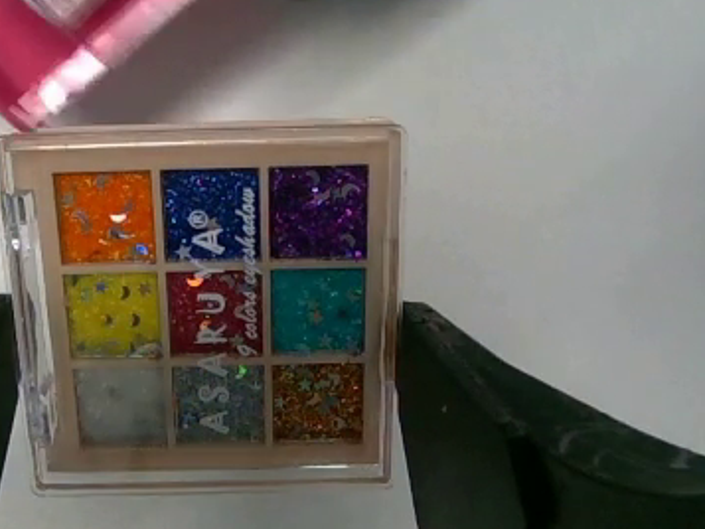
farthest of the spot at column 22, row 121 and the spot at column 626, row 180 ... the spot at column 626, row 180
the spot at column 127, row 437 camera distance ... 148 mm
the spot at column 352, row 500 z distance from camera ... 306 mm
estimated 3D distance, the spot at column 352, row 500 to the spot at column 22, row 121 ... 196 mm
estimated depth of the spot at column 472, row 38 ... 313 mm
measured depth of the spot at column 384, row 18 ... 303 mm
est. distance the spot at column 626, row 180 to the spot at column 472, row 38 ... 86 mm
